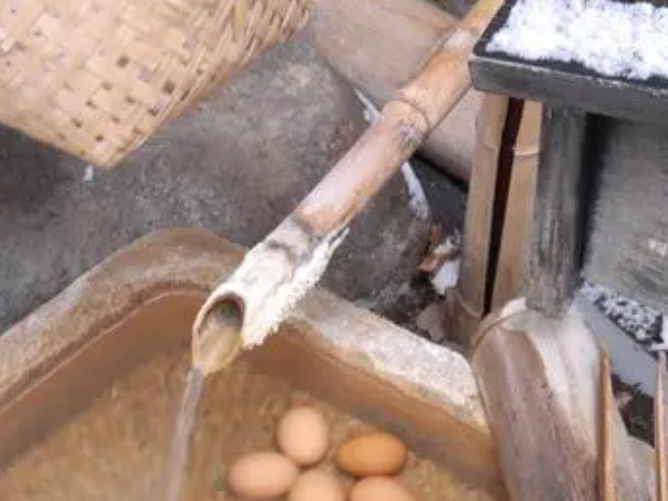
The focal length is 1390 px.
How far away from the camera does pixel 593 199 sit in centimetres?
217

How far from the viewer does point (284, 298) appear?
2068 mm

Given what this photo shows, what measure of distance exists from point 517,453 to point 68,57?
38.1 inches

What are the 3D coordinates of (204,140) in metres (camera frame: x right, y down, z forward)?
(-0.31, -0.27, 3.39)

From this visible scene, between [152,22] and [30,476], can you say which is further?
[30,476]

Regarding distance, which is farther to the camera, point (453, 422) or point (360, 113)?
point (360, 113)

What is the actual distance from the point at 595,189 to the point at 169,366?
971mm

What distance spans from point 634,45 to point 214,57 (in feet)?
2.27

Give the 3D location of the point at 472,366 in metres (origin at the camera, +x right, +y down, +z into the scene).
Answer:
(0.25, 0.20, 2.47)

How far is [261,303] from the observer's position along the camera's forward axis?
202 cm

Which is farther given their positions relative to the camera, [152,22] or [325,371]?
[325,371]

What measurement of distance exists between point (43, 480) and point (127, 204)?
0.87 metres

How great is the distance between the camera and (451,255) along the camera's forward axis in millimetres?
3791

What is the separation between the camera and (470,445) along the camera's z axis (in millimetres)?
2478

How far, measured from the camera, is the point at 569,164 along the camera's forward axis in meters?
2.08

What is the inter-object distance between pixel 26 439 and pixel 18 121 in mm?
680

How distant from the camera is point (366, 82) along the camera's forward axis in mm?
3746

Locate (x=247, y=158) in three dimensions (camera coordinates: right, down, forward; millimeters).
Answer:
(-211, -225, 3398)

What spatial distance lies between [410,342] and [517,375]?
10.6 inches

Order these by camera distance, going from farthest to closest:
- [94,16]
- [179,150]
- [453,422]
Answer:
[179,150] > [453,422] > [94,16]

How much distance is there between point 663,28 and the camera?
1.84 m

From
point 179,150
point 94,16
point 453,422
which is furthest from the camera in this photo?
point 179,150

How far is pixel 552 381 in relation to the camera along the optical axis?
2300 mm
